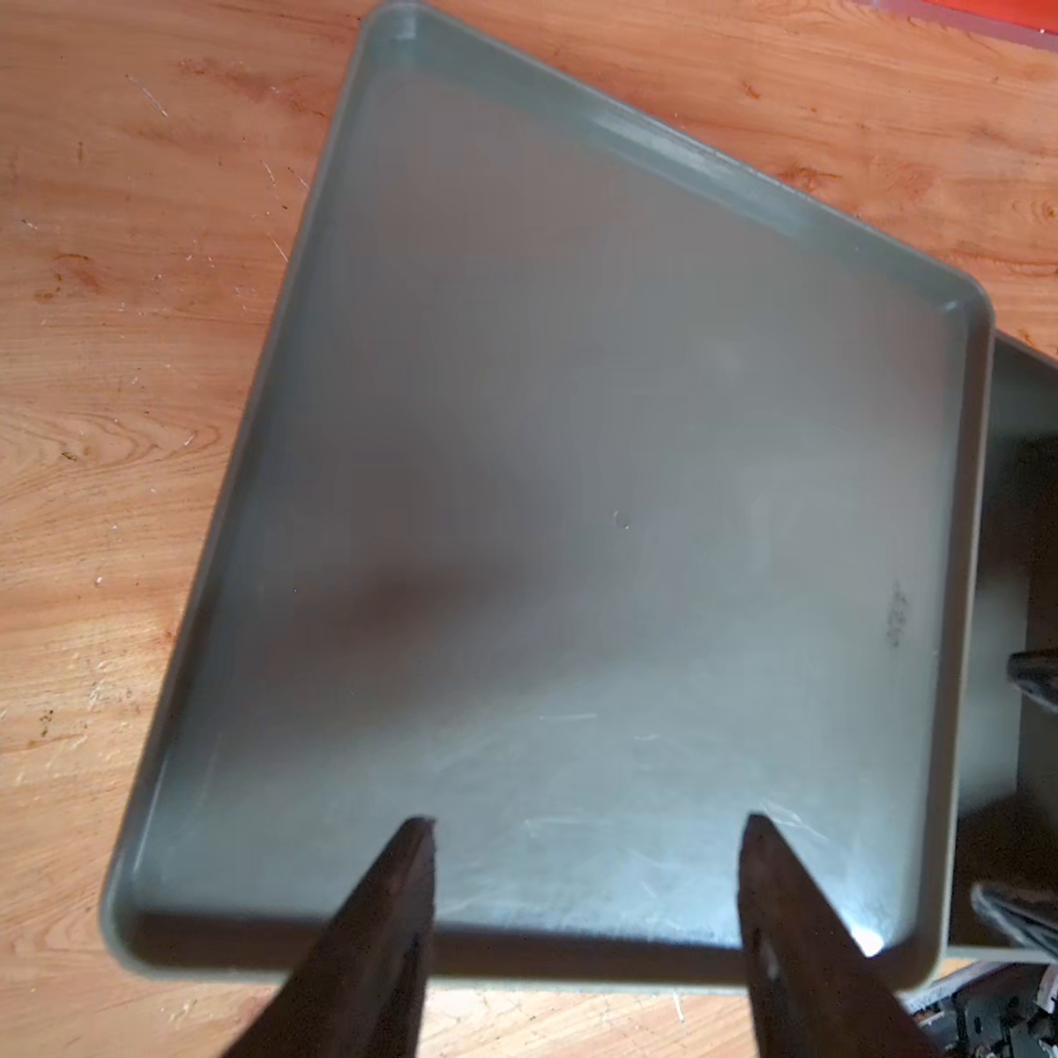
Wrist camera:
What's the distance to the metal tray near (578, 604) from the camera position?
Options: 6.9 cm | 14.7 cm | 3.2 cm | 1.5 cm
14.7 cm
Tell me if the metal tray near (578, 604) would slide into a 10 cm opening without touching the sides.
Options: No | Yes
No
